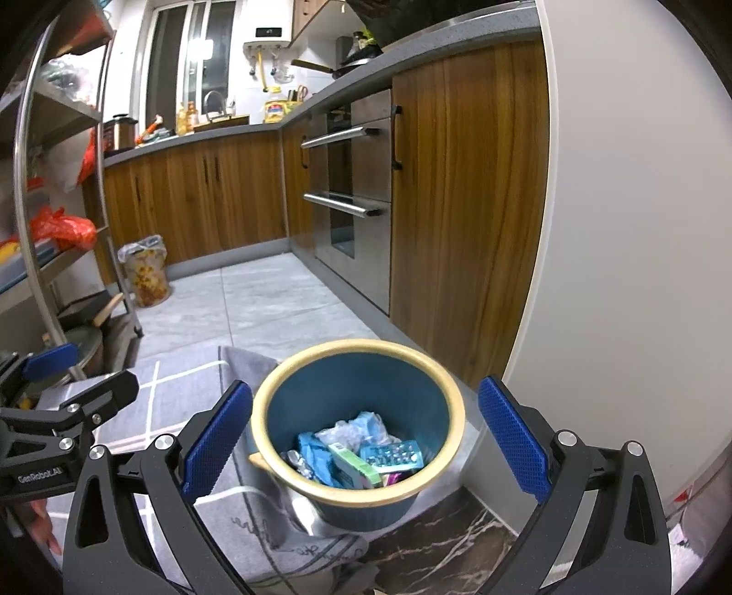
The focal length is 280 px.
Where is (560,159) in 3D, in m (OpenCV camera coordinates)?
(0.179, -0.133, 0.191)

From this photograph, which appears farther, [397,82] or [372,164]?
[372,164]

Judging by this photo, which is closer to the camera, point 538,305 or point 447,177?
point 538,305

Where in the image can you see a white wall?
(641, 228)

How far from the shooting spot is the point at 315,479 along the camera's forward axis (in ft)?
1.066

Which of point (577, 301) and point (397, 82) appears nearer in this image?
point (577, 301)

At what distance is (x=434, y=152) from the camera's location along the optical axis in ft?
1.531

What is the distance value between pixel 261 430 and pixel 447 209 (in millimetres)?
462

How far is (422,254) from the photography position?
1.933 feet

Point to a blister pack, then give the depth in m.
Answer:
(393, 455), 0.410 m

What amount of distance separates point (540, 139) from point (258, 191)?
4.769 ft

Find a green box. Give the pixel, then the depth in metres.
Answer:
[354, 464], 0.347 metres

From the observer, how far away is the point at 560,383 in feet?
0.819

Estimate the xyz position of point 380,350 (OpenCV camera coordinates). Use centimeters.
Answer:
(2.0, 7.2, 42.2)

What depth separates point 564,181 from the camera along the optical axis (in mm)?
197

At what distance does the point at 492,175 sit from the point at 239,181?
4.508 ft

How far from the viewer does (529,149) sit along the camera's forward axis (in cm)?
30.4

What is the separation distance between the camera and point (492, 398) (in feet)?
0.317

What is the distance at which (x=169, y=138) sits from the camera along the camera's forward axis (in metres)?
0.995

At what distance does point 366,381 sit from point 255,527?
0.938 feet
